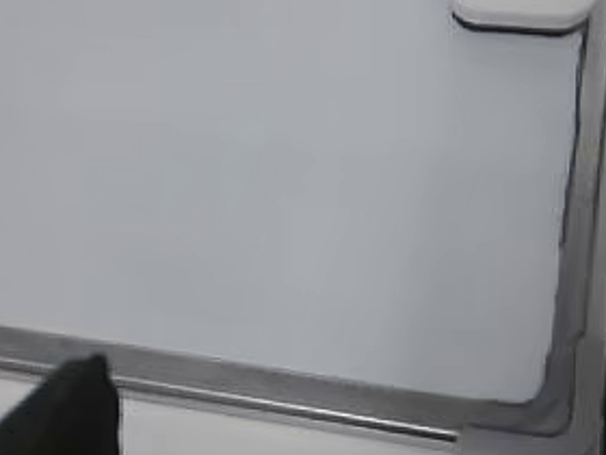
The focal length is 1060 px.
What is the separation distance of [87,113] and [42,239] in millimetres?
55

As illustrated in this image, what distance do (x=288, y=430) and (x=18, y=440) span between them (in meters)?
0.285

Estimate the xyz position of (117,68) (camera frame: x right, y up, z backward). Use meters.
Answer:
(-0.075, 0.065, -0.436)

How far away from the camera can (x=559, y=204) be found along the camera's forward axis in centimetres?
38.5

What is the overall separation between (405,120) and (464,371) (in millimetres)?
102

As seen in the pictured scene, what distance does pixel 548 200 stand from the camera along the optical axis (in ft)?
1.268

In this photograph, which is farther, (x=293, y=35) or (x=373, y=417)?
(x=293, y=35)

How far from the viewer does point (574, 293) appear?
372mm

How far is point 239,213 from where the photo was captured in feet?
1.328

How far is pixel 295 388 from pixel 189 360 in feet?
0.131

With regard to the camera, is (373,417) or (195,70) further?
(195,70)

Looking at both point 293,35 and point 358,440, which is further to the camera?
point 293,35

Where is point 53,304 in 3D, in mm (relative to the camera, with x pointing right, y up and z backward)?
(-92, -28, -401)

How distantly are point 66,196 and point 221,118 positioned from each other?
6.7cm

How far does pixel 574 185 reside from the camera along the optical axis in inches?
15.24

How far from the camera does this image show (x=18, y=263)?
40.9cm

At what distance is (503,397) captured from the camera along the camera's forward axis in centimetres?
36.4

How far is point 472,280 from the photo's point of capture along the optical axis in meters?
0.381

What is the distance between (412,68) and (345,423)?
0.143 metres

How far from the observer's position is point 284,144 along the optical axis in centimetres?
41.4

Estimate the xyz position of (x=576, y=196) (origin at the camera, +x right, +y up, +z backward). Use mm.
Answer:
(101, 12, -385)
